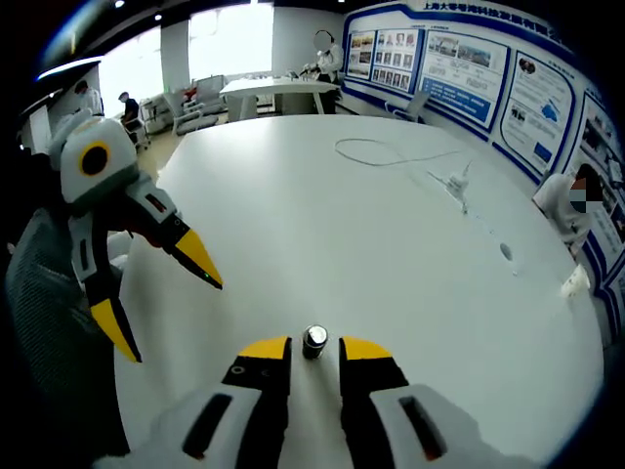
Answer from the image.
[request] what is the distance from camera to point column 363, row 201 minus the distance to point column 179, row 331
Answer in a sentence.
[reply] The distance from the camera to point column 363, row 201 exceeds that to point column 179, row 331 by 14.8 centimeters.
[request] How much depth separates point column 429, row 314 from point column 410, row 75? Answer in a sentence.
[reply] Taking point column 429, row 314 as the reference, point column 410, row 75 is farther away by 170.0 centimeters.
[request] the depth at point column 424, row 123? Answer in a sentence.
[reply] Looking through the camera, point column 424, row 123 is about 205.3 centimeters away.
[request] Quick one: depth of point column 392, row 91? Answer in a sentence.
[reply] The z-distance from the camera to point column 392, row 91 is 234.9 centimeters.
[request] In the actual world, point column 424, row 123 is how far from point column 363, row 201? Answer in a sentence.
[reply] Taking depth into account, point column 424, row 123 and point column 363, row 201 are 262.1 centimeters apart.
